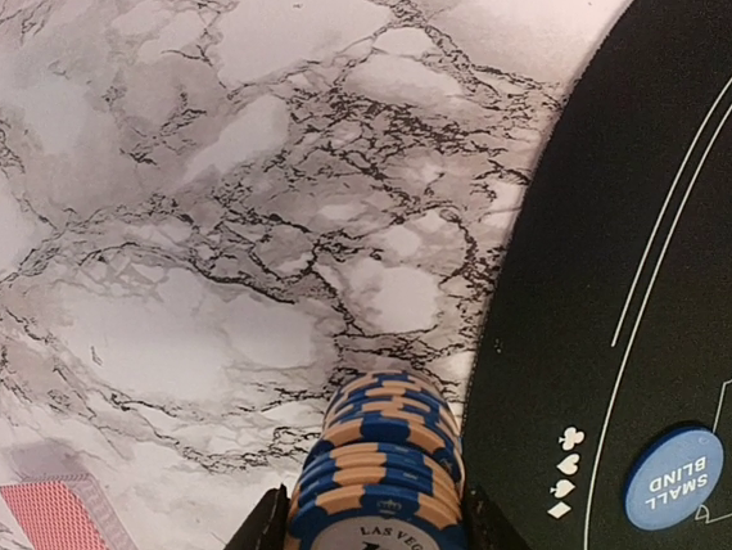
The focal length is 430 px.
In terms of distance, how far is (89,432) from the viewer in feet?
0.504

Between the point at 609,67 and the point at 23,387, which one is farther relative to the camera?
the point at 23,387

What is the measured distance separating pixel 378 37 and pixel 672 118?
0.102 meters

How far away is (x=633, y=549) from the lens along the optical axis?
13.7 centimetres

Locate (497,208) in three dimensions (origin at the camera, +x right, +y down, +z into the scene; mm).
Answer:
(40, -20, 127)

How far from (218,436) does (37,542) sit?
0.138m

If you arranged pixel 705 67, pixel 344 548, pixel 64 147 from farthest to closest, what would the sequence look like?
pixel 64 147, pixel 705 67, pixel 344 548

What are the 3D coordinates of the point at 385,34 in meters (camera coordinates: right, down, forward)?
(0.006, -0.076, 0.123)

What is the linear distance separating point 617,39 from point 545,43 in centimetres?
2.7

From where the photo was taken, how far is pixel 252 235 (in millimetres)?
135

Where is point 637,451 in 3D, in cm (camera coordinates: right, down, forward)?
(10.2, 6.6, 13.1)

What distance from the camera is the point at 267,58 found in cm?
12.7

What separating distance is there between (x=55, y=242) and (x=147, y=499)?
11.5 centimetres

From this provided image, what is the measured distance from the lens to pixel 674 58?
0.366 ft

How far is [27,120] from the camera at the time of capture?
13.7 centimetres

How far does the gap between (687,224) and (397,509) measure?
12.9cm

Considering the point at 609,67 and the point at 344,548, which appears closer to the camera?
the point at 344,548

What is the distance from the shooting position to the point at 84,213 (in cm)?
14.0

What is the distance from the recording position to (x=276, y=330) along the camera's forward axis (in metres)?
0.139

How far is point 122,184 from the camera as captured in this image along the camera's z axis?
137mm

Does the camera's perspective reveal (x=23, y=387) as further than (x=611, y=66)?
Yes

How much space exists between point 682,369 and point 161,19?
0.228 metres

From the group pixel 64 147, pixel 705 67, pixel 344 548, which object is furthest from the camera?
pixel 64 147
